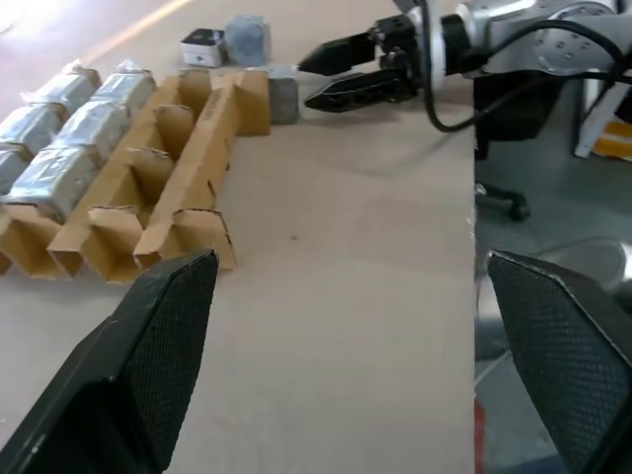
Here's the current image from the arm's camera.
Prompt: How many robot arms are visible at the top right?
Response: One

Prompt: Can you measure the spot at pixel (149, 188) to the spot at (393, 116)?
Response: 19.7cm

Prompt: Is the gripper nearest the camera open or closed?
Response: Open

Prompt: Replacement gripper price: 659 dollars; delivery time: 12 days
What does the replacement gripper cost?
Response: The replacement gripper costs 659 dollars.

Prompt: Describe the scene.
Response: A pale work surface holds brown cardboard dividers with silvery wrapped blocks in rows at the left. Another robot arm with black fingers reaches in from the top right, near a few small grey blocks. The black jaws of a gripper frame the view from below, and a grey floor shows on the right.

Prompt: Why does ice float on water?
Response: Ice floats because it is less dense than liquid water.

